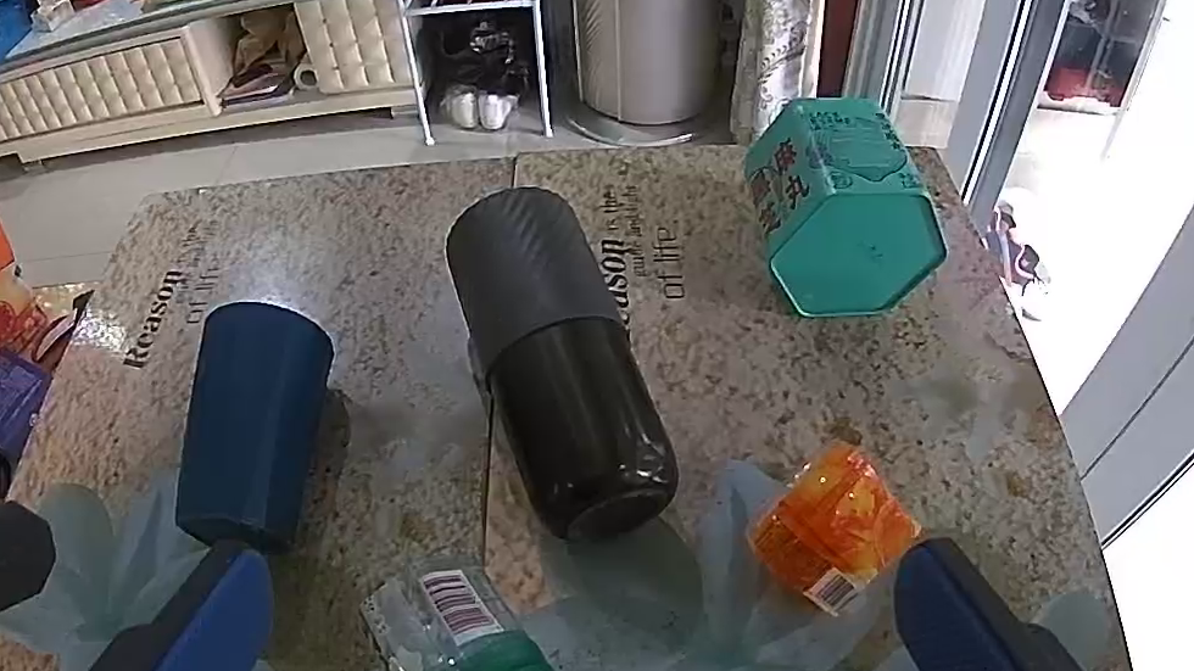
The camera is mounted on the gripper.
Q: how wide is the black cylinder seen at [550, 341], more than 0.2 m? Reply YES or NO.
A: NO
